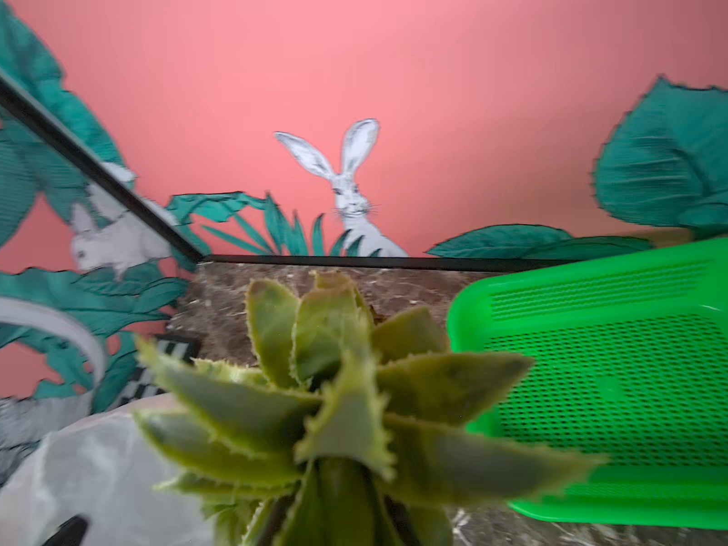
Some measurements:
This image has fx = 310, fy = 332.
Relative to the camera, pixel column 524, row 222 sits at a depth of 0.531 m.
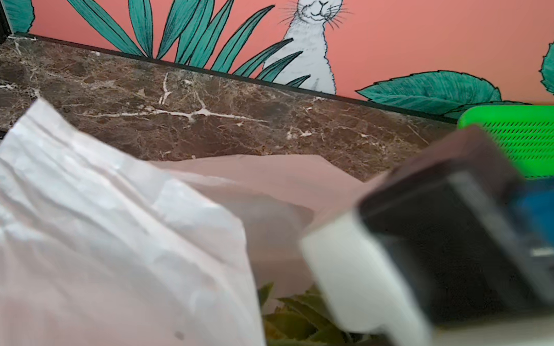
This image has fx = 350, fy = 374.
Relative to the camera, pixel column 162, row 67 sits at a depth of 0.556 m.
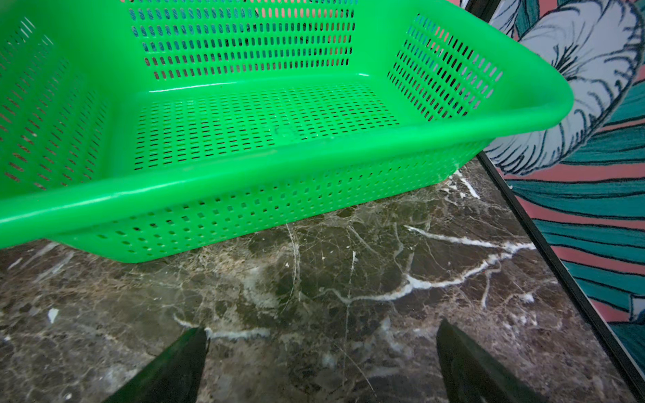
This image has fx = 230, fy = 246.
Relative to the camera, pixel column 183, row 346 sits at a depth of 0.080 m.
